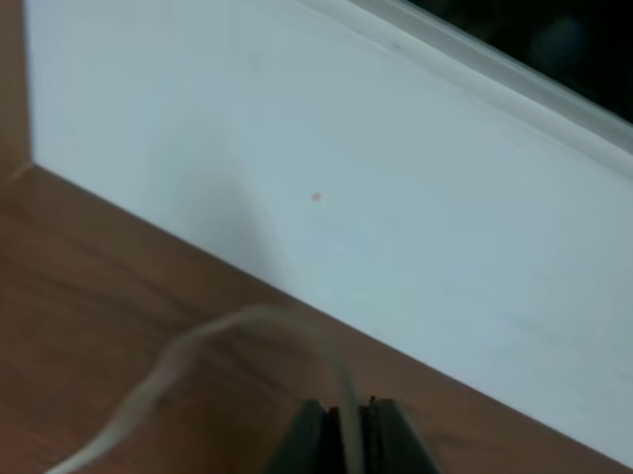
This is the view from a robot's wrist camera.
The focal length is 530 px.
Would you say point (581, 440) lies more than 30cm from where the camera is?
yes
Which of the two, point (399, 460) or point (10, 260), is further from the camera? Reply in plain English.
Point (10, 260) is farther.
Along the viewing direction, how far away is point (269, 214)? [cm] Reply in plain English.
62.7cm from the camera.
I need the actual distance from point (578, 376) to point (581, 440), not the on-screen one. [cm] Reply in plain English.
It comes to 13.2cm.
Depth of point (578, 376) from the viewer? [cm] Reply in plain English.
61.7cm.
